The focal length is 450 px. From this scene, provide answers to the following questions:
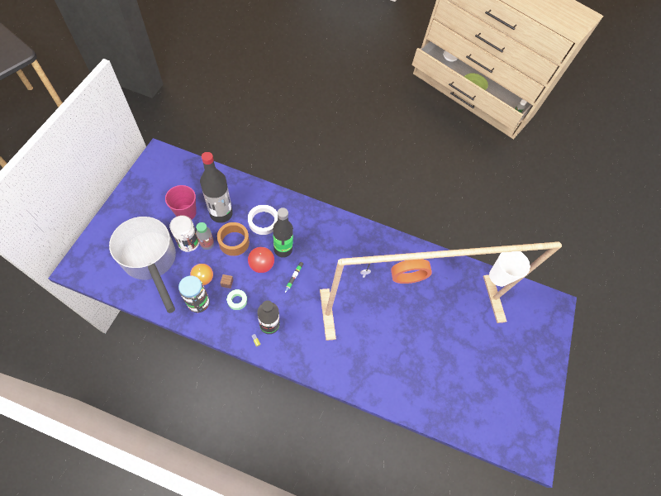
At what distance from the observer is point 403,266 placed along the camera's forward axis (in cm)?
106.5

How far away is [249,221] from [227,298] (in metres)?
0.268

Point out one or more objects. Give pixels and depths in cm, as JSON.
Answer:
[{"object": "bottle", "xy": [215, 191], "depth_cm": 131.5}, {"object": "cup", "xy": [182, 201], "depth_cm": 147.4}]

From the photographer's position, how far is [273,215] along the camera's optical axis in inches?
58.82

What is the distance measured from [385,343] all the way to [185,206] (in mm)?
786

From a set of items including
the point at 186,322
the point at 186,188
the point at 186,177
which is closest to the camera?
the point at 186,322

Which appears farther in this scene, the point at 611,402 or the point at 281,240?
the point at 611,402

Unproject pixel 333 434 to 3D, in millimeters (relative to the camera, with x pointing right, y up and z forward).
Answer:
(12, -758, 1826)

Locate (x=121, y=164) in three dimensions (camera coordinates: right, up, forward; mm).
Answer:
(-740, 297, 1593)

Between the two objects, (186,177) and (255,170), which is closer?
(186,177)

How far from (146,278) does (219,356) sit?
682 millimetres

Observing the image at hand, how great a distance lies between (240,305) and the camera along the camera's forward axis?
134.0 cm

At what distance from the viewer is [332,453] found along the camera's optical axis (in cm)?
179.4

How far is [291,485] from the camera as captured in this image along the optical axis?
1.731 metres

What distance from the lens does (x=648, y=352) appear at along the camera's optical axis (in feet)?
6.910

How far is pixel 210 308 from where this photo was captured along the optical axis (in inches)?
53.02

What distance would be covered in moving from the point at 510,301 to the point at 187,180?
3.754ft

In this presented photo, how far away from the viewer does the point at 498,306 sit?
1.421m
